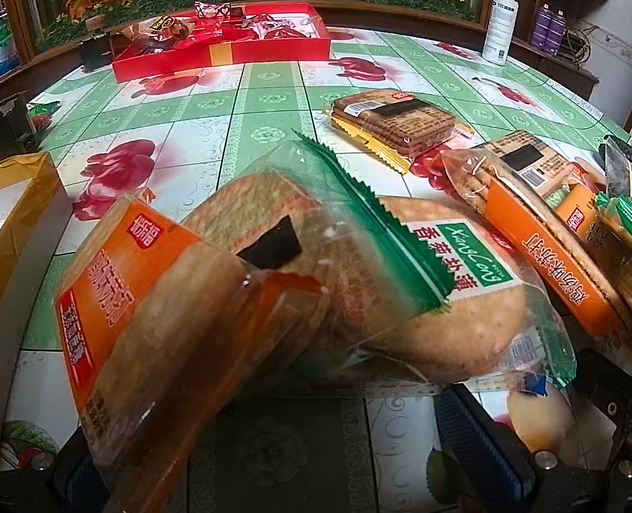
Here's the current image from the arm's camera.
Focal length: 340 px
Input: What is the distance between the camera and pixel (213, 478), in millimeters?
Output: 89 millimeters.
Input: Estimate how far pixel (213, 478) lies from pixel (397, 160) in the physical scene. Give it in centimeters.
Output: 19.0 centimeters.
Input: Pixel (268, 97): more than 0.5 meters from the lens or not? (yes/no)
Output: No.
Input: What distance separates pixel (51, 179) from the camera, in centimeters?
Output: 14.3 centimeters.
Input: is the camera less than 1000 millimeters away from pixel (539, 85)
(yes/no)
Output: Yes.
